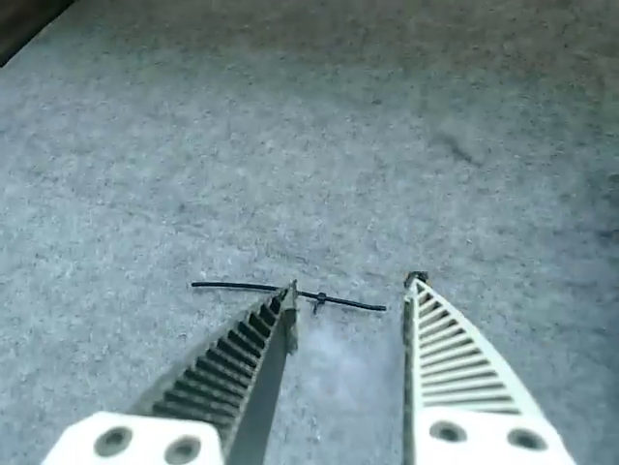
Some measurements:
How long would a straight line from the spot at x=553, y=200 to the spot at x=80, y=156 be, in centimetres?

32.0

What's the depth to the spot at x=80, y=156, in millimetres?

325

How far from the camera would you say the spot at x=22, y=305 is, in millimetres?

262

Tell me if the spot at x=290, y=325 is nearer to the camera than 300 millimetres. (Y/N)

Y

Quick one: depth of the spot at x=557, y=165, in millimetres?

263

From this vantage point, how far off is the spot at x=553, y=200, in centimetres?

25.1

